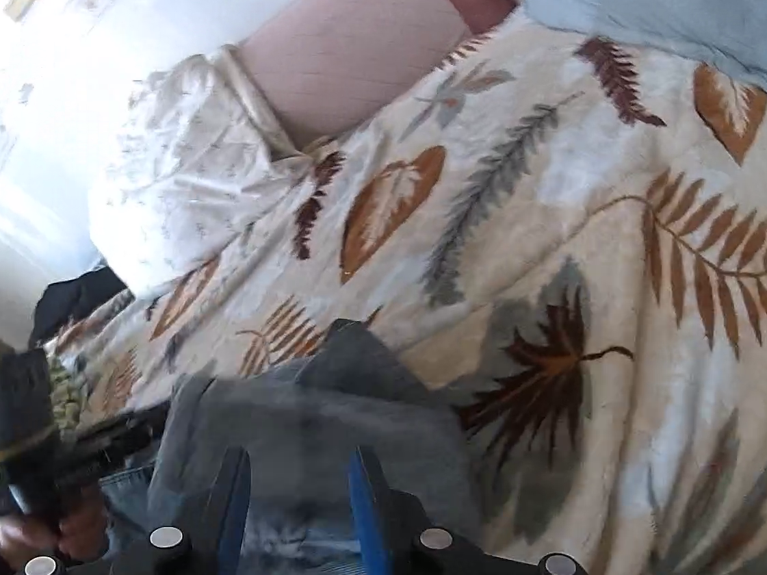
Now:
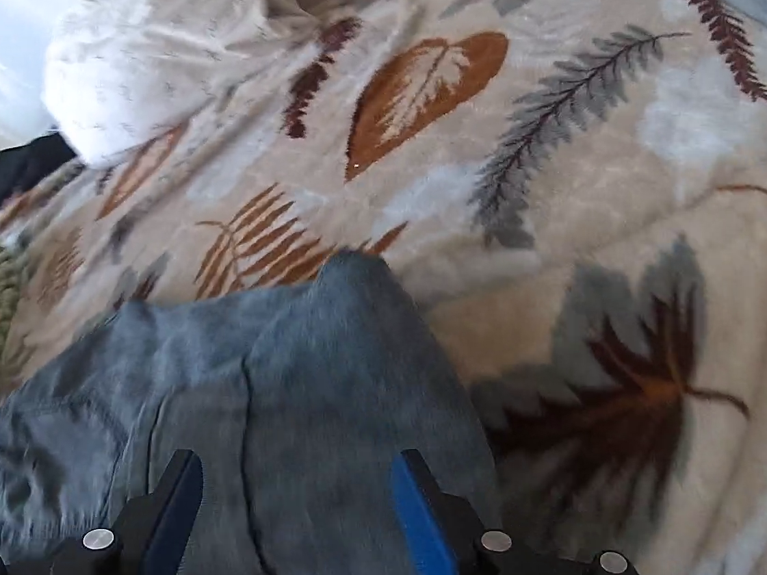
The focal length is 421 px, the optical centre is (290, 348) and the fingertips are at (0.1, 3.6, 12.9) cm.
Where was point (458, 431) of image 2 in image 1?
[424, 426]
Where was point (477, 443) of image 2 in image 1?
[438, 430]
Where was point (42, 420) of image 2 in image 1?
[120, 487]
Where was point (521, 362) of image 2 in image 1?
[460, 373]
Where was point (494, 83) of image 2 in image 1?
[436, 189]
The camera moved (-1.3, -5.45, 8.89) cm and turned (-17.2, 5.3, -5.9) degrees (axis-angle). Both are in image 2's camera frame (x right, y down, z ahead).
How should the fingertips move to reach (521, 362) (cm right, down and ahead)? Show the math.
Same point in image 1: (460, 373)
Lens distortion: significant, but it mostly cancels in the depth
With the camera's turn undone = (460, 373) rotated by (17.2, -5.3, 5.9) degrees = (422, 261)
Parallax in y = 261 - 362 = -101 px
Pixels from centre = 261 - 348 = -87 px
Depth = (focal length * move down - pixels from centre * move ahead) / parallax = (421 * (-5.45) - (-87) * 8.89) / (-101) = (-2294.45 - (-773.43)) / (-101) = -1521.02 / (-101) = 15.1 cm
Right of the camera ≈ 9.3 cm
Down from the camera ≈ 0.5 cm
From the fingertips = (right, down, depth) - fingertips = (9.3, 0.5, 15.1) - (0.1, 3.6, 12.9) = (9.2, -3.1, 2.2) cm
Would the fingertips close on that exact spot? no
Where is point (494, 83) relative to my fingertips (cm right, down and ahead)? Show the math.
Same point in image 1: (436, 189)
Lens distortion: too large to triangulate
Depth ≈ 21.5 cm
Right of the camera ≈ 13.6 cm
Down from the camera ≈ -17.6 cm
From the fingertips = (right, down, depth) - fingertips = (13.6, -17.6, 21.5) - (0.1, 3.6, 12.9) = (13.5, -21.2, 8.6) cm
Would the fingertips close on that exact spot? no
